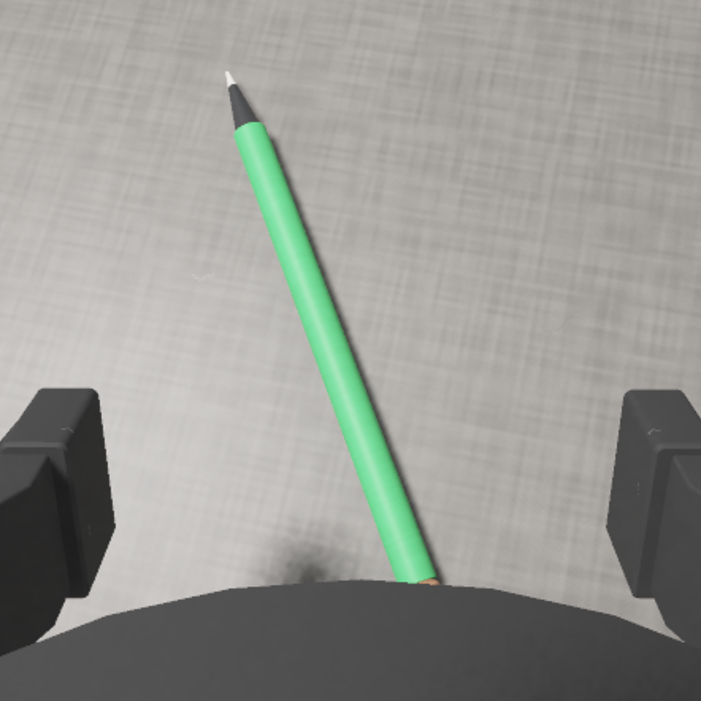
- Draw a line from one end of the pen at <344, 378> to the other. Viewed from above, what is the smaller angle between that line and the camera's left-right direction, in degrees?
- about 70 deg
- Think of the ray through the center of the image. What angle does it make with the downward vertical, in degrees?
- about 19 deg
